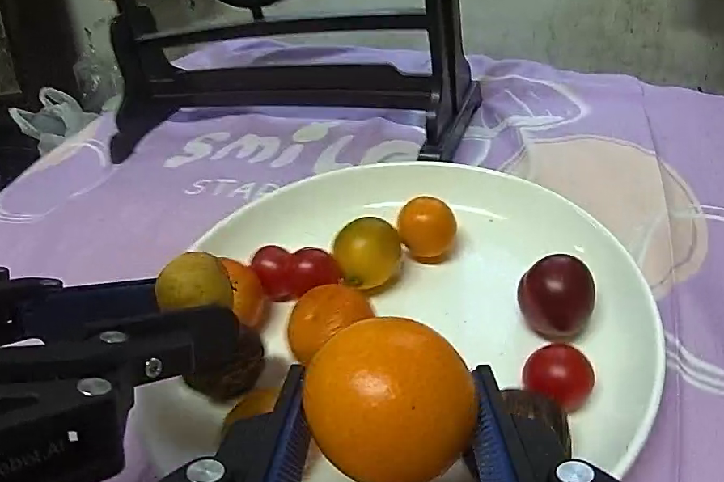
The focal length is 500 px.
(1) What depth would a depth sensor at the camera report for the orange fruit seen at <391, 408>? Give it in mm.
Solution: 93 mm
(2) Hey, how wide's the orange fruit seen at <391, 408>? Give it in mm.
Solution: 37 mm
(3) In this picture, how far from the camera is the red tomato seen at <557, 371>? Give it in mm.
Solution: 195 mm
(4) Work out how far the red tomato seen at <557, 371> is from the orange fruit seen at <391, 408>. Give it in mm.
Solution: 124 mm
